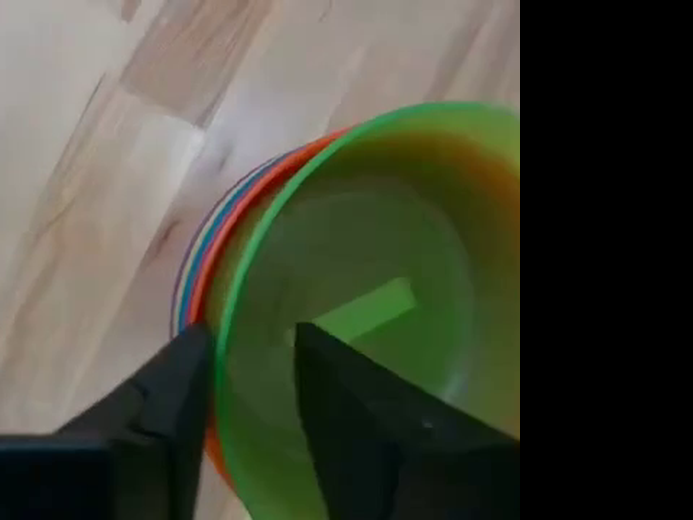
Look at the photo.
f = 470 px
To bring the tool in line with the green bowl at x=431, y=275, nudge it right.
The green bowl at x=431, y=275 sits 15.4 cm from the camera.
